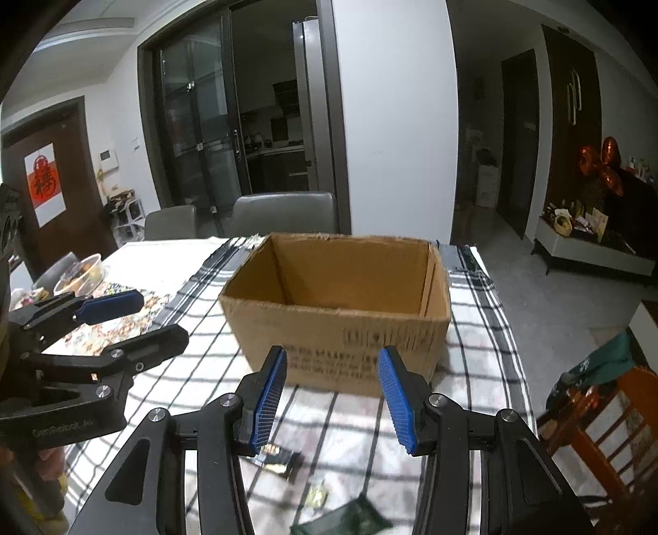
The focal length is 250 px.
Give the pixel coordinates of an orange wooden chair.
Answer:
(594, 458)

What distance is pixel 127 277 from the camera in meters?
0.638

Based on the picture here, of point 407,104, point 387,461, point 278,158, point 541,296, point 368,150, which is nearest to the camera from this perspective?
point 387,461

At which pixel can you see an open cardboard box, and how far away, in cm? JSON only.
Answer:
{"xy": [341, 321], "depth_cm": 21.8}

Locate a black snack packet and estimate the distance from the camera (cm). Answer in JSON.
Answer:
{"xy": [280, 459], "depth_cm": 22.7}

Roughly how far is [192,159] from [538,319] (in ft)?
8.742

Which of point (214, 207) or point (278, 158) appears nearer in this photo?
point (214, 207)

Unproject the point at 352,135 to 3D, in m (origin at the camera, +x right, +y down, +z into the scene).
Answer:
(0.102, -0.762, 1.146)

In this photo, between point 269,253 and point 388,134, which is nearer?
point 269,253

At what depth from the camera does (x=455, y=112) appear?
932 mm

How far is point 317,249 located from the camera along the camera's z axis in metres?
0.348

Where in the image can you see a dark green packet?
(350,521)

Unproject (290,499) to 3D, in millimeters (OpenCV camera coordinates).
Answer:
(-45, 229, 194)

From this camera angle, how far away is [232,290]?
10.61 inches

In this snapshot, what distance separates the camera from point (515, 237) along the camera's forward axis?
84.97 inches

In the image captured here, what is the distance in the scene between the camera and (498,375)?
28.8 centimetres

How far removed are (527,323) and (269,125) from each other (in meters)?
3.931

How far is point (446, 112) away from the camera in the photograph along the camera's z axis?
949 millimetres

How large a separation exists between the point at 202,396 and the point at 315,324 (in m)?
0.227

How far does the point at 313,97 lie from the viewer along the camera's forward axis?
1188 mm

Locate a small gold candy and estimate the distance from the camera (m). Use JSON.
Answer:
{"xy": [319, 496], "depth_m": 0.196}

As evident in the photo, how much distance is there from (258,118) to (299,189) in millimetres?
1360
